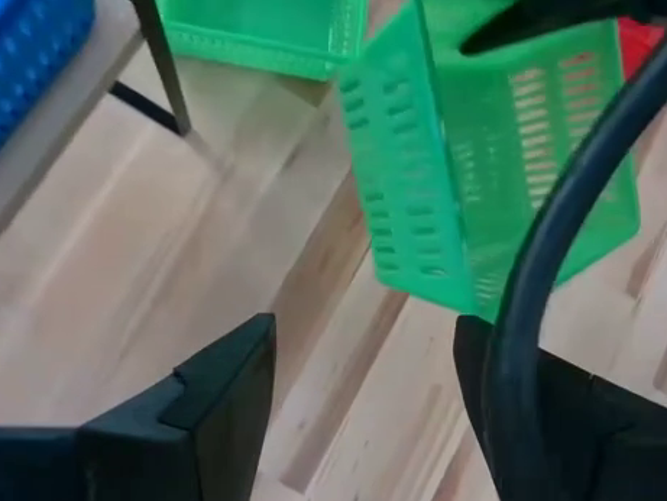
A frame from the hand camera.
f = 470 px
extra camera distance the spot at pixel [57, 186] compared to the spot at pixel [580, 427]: 24.5 cm
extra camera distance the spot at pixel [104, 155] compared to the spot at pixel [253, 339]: 22.9 cm
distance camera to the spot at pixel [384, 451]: 33.1 cm
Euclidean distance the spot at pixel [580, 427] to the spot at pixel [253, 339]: 5.5 cm
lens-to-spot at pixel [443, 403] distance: 34.4 cm
